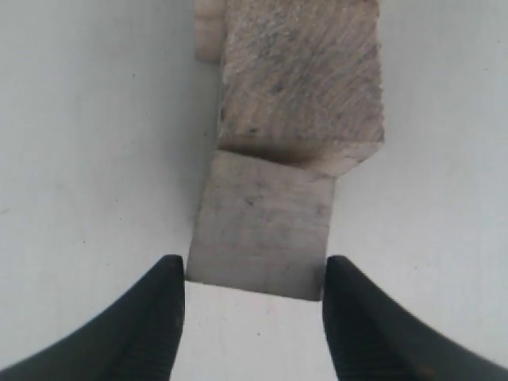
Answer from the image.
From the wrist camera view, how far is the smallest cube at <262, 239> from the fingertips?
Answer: 1.7 centimeters
